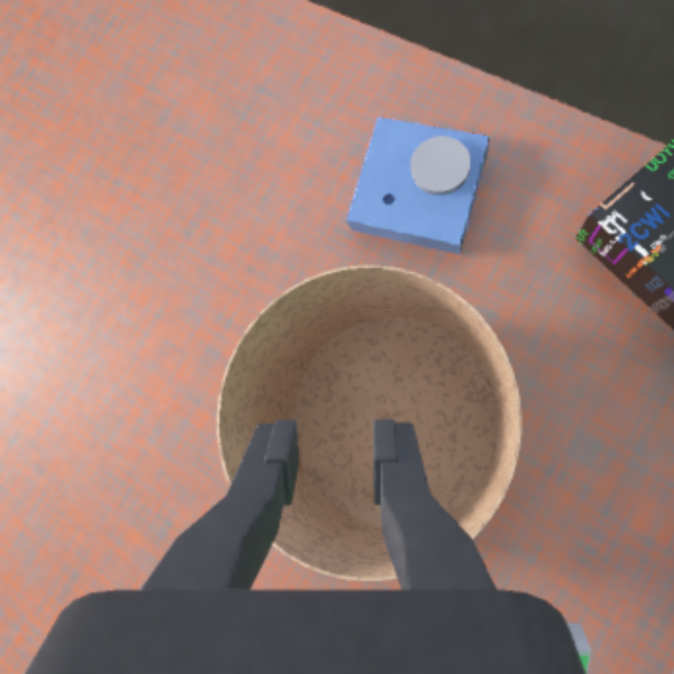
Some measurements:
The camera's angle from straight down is 15°.
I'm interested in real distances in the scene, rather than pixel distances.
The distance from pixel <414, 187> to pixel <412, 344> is 9.6 centimetres.
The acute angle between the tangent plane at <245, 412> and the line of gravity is 1°.
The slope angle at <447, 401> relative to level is 0°.
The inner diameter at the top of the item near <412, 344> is 12.6 centimetres.
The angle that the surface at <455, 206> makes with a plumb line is 90°.
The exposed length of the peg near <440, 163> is 0.6 centimetres.
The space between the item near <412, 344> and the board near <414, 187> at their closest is 4.5 centimetres.
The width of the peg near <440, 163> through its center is 3.6 centimetres.
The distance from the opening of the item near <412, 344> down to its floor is 10.4 centimetres.
